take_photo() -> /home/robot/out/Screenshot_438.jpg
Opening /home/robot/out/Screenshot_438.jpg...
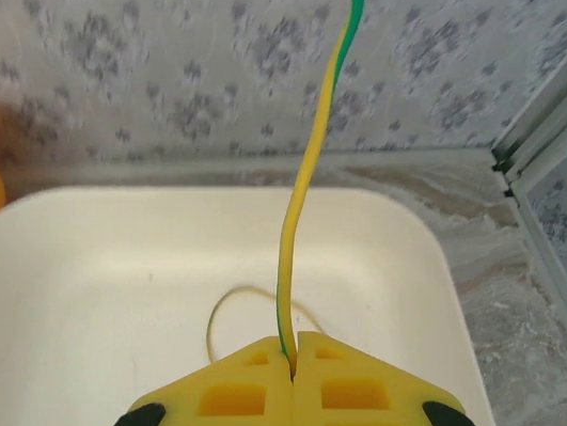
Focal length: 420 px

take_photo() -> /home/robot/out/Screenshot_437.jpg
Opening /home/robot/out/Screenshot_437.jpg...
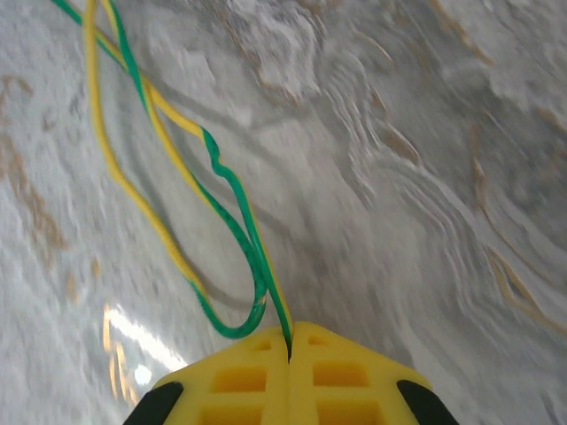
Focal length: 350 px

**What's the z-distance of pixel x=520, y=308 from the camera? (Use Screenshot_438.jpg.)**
0.310 m

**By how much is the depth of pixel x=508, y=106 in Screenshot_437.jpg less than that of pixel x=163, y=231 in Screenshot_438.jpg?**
0.173 m

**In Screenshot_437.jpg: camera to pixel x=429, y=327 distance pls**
0.098 m

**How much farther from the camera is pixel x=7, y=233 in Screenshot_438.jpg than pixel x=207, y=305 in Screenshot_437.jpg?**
0.120 m

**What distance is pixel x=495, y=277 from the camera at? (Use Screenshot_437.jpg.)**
0.097 m

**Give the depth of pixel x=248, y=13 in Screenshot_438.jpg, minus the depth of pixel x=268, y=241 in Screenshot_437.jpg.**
0.153 m

